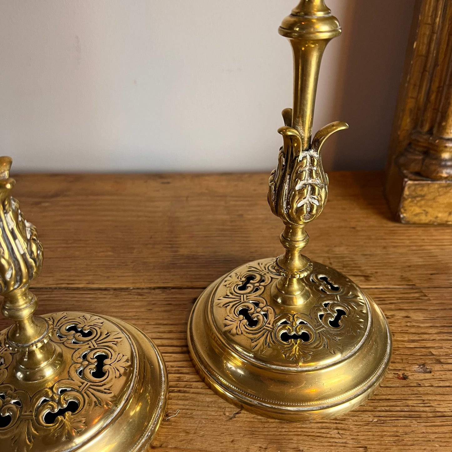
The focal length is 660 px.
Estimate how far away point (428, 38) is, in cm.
51.7
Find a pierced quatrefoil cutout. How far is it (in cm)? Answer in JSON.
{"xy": [61, 412], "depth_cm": 37.5}
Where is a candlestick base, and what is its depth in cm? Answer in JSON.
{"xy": [289, 343], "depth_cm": 41.0}
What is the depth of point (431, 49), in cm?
51.7
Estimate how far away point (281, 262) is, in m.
0.432
